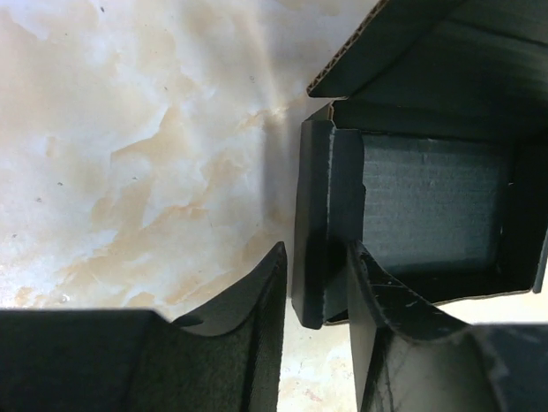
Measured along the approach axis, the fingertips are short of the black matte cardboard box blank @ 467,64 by 3.2 centimeters.
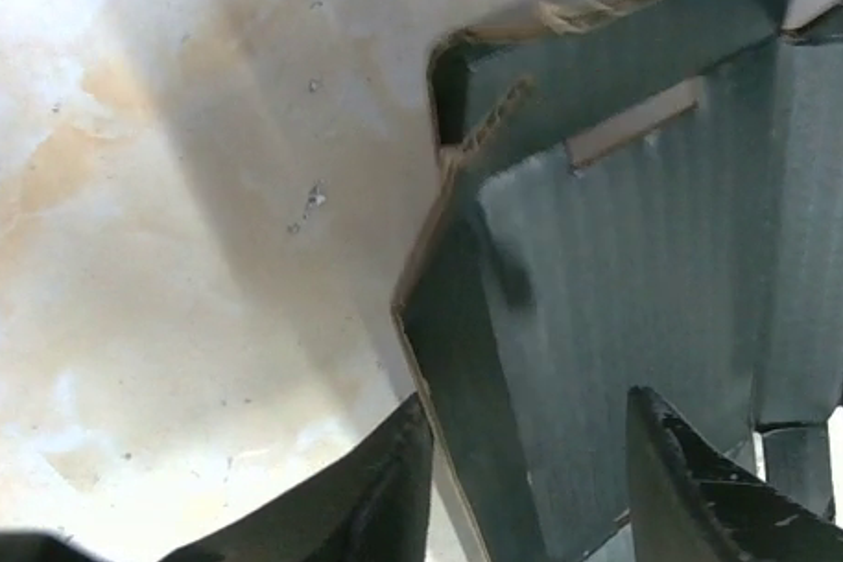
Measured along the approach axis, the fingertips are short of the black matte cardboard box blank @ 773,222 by 6.7 centimeters.
